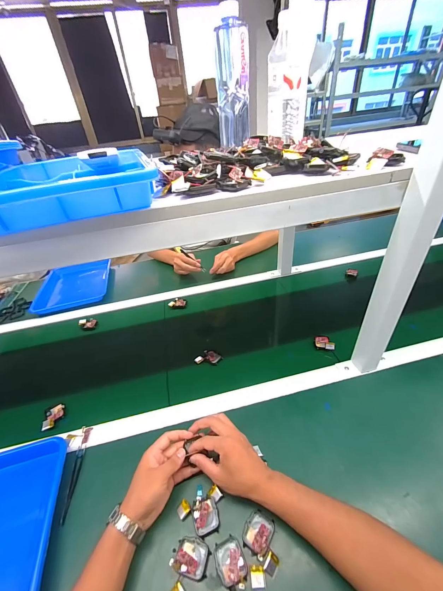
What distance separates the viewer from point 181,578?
1.109ft

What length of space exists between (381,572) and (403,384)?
316 millimetres

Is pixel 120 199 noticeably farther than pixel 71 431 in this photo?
No

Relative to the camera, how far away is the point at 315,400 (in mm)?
517

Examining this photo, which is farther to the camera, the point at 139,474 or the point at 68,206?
the point at 139,474

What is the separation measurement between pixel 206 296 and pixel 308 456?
680 millimetres

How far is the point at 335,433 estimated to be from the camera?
47.5cm

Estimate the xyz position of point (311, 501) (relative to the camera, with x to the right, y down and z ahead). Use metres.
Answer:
(0.124, 0.285, 0.349)

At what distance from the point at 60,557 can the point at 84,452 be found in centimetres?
14.0

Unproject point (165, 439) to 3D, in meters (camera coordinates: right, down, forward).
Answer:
(-0.094, 0.242, 0.424)

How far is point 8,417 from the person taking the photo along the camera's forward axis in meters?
0.54

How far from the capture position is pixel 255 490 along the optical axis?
0.36m

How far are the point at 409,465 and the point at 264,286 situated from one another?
0.67 meters

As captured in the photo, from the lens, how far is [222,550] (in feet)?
1.17

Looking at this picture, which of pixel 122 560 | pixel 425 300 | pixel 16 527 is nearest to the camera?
pixel 122 560

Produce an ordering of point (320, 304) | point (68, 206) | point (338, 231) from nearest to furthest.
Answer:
point (68, 206) < point (320, 304) < point (338, 231)

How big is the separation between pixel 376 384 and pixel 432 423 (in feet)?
0.33

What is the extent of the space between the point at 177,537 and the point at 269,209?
19.28 inches

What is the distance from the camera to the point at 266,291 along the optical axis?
0.99m

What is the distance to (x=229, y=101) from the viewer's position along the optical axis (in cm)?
48.7

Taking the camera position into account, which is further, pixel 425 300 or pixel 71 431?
pixel 425 300

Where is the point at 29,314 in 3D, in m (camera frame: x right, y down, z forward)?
(-0.634, 0.061, 0.833)

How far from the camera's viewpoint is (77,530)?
39.6 cm
